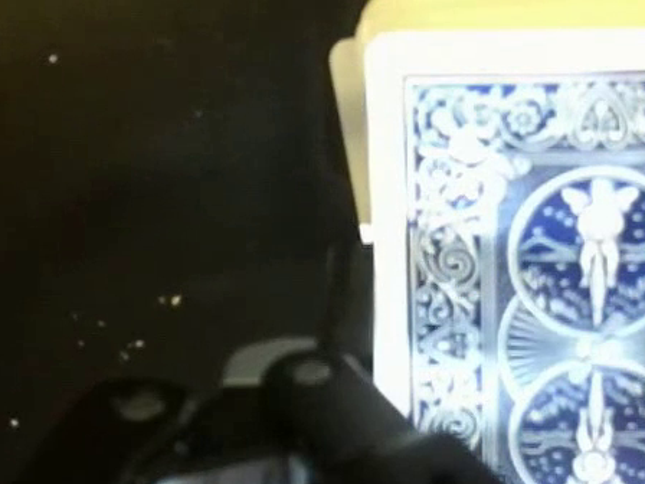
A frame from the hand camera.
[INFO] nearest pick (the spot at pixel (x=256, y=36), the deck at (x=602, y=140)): the deck at (x=602, y=140)
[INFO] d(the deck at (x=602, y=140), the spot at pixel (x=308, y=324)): 6 centimetres
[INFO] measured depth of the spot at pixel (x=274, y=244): 18 centimetres
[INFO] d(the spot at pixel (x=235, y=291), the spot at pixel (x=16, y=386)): 4 centimetres
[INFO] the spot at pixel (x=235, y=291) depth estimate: 18 centimetres
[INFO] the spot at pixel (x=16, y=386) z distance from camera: 19 centimetres
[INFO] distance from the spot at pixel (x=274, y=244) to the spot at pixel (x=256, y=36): 3 centimetres
